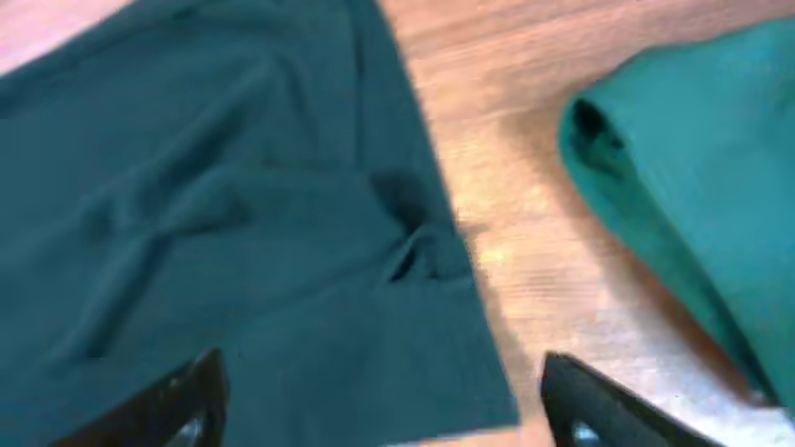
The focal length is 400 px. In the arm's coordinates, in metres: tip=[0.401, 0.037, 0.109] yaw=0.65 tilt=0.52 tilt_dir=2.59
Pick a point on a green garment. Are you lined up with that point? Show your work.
Green garment: at (227, 219)
Spot straight below the gripper: (440, 300)
Offset right in the image ≈ -0.126 m
Offset up in the image ≈ 0.043 m
Image right, in the arm's axes = (cos(yaw), sin(yaw)) = (cos(0.65), sin(0.65)) = (0.796, 0.605)
Image up, in the arm's axes = (-sin(yaw), cos(yaw)) = (-0.605, 0.796)
Move = offset right × image right + offset up × image up = -0.126 × (0.796, 0.605) + 0.043 × (-0.605, 0.796) = (-0.126, -0.042) m
Goal = tip + move = (0.401, 0.037) + (-0.126, -0.042) = (0.275, -0.005) m
Distance to move = √((-0.126)² + (-0.042)²) = 0.133 m
Lined up (within 0.02 m)? 0.133 ≥ 0.02, so no
